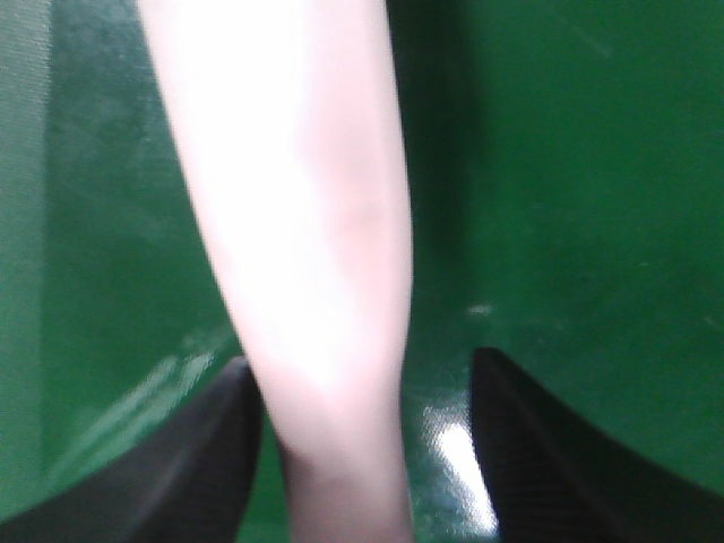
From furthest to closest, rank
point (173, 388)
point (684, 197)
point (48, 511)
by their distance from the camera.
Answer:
point (173, 388) > point (684, 197) > point (48, 511)

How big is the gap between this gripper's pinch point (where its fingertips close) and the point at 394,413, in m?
0.011

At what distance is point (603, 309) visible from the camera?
0.159 meters

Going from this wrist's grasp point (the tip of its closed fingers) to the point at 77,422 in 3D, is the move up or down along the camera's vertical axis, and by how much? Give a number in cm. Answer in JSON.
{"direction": "down", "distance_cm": 2.5}

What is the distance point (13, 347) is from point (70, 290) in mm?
29

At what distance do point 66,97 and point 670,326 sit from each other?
179mm

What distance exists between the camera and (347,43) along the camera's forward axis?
90 millimetres

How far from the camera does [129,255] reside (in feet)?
0.541

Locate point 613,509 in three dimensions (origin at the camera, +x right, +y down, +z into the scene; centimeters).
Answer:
(2.9, 3.1, 6.7)

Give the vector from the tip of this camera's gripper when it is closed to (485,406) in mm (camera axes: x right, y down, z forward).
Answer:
(26, 4, 2)

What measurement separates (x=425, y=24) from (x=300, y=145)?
71 mm

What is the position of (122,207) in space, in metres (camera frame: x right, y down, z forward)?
(-0.069, -0.013, 0.161)

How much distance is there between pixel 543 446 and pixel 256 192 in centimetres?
6.2

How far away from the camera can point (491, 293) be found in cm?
16.0

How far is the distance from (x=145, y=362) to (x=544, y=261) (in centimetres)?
12.3

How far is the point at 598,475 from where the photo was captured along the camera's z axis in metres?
0.076

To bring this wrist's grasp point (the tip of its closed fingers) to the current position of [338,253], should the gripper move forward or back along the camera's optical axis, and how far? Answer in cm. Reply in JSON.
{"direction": "back", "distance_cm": 2.4}

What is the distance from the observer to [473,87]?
146 mm

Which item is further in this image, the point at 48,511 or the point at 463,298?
the point at 463,298

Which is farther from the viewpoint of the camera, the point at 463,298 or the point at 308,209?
the point at 463,298

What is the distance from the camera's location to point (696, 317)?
0.520 ft

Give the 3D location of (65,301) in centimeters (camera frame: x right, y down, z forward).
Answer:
(-9.0, 1.5, 17.0)

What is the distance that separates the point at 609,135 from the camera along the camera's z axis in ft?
0.482

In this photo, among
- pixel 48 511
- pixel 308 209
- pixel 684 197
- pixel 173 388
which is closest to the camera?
pixel 48 511

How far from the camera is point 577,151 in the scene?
0.148 metres

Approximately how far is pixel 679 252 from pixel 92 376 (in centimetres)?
17.7

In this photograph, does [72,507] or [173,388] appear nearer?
[72,507]
